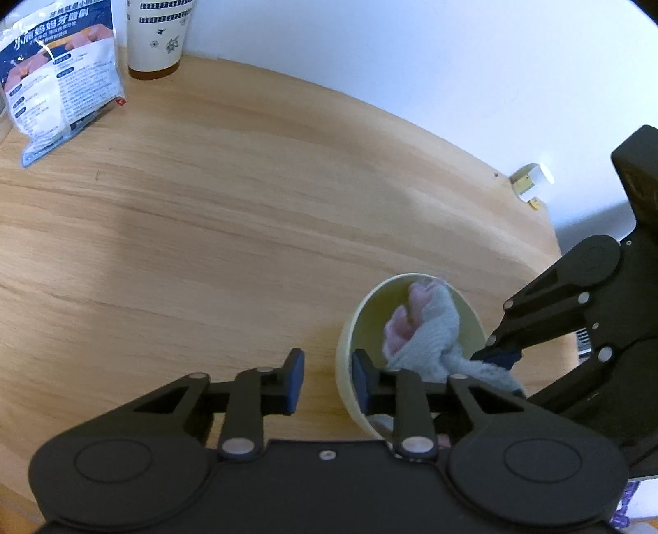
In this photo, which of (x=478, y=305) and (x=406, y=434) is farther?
(x=478, y=305)

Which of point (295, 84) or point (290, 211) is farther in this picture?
point (295, 84)

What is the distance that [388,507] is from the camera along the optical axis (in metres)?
0.042

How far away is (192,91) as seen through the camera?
25.9cm

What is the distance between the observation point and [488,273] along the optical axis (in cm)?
32.2

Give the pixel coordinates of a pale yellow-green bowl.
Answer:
[469, 324]

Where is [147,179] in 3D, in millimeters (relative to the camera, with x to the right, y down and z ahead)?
(-146, -79, 211)

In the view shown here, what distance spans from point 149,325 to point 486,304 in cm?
31.7

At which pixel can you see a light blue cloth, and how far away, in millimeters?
(435,333), 149 millimeters

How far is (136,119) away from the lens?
22.4 cm

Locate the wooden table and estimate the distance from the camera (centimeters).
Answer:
(205, 205), 22.3 centimeters

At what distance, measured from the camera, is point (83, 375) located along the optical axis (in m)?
0.148

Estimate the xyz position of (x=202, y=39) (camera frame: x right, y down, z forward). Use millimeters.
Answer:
(-149, -285, 264)

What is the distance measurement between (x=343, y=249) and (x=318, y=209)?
42mm

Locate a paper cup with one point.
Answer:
(158, 37)

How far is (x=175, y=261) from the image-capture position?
200 millimetres

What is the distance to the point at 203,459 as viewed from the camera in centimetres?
5.2

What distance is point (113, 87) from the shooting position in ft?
0.646

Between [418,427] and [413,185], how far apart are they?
303mm

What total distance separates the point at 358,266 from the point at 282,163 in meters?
0.115

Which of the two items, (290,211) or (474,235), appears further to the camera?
(474,235)
